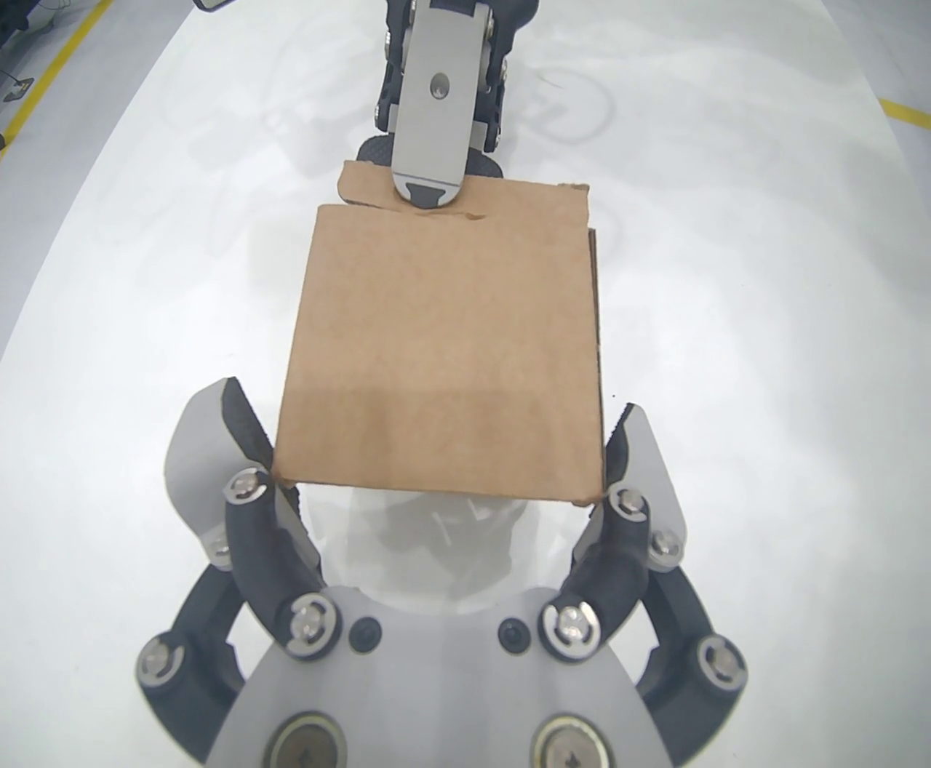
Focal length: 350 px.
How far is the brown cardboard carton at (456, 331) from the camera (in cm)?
9.7
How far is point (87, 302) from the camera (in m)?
0.180
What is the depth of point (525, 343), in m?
0.096
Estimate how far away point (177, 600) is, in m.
0.141
